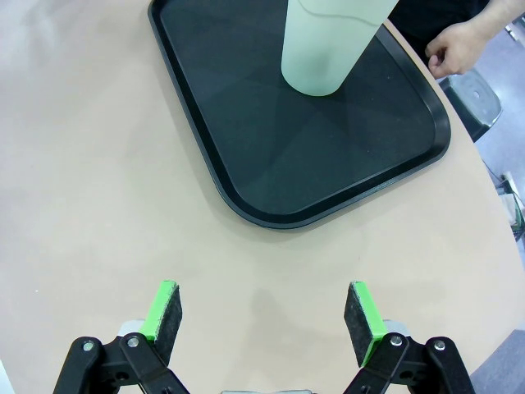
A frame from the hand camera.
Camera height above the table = 25.1 centimeters.
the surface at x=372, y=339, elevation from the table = 14.7 centimeters.
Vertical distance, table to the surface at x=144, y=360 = 15.4 centimeters.
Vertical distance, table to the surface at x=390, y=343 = 15.5 centimeters.
